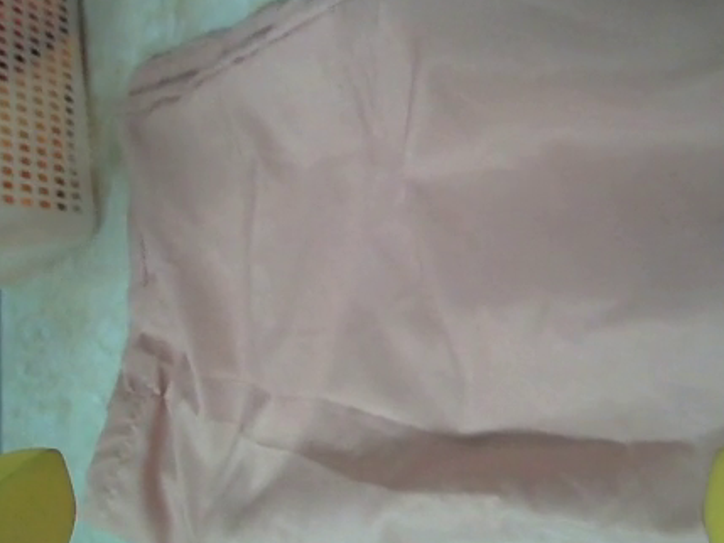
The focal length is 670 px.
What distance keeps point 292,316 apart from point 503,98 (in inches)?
6.92

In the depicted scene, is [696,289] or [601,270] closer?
[696,289]

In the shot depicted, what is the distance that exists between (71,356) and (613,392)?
503 millimetres

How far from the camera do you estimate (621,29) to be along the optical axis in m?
0.19

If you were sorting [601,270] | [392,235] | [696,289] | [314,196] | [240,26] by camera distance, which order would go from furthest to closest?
[240,26] > [314,196] > [392,235] > [601,270] > [696,289]

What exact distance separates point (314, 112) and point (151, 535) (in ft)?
0.95

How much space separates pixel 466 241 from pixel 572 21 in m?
0.09

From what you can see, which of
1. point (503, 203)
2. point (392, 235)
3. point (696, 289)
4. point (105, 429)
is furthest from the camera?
point (105, 429)

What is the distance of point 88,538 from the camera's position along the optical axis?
553mm

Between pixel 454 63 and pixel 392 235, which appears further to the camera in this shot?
pixel 392 235

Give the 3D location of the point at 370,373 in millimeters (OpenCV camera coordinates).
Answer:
(4, 46, 306)

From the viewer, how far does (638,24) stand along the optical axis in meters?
0.18

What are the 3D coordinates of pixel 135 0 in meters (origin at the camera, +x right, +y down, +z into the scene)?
(-0.175, -0.210, 0.506)

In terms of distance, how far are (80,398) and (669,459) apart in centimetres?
50.4

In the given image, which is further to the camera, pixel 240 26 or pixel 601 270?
pixel 240 26

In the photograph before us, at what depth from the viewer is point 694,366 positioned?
181 millimetres

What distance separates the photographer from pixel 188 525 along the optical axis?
416 mm

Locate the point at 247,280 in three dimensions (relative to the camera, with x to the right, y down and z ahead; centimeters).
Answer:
(-6.5, 0.5, 38.3)

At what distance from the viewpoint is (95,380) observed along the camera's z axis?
55.0cm

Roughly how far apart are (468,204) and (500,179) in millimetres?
17

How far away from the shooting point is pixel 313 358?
0.34 m

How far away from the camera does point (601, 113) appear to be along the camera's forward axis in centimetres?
20.0

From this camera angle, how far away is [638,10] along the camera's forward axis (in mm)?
181
